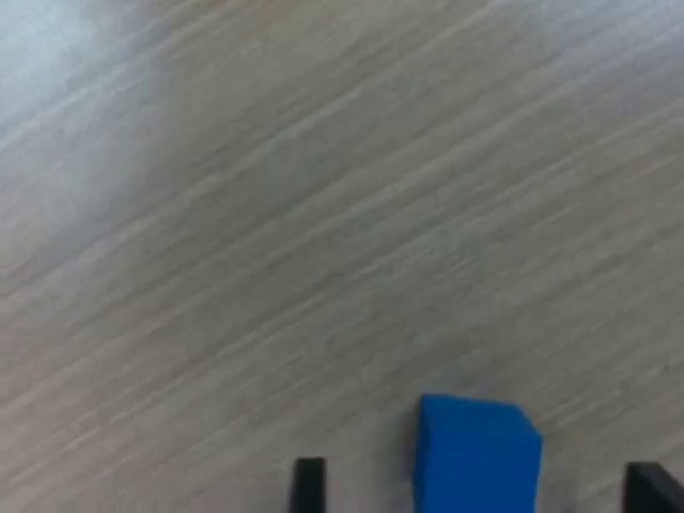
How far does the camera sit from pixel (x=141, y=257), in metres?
Approximately 0.175 metres

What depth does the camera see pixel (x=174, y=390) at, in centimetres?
Approximately 17.8 centimetres

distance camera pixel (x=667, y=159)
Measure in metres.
Approximately 0.169 metres

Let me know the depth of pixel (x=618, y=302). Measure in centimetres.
Approximately 17.2 centimetres

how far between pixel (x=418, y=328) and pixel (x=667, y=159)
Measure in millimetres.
Approximately 77 millimetres

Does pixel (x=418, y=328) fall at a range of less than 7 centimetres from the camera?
No

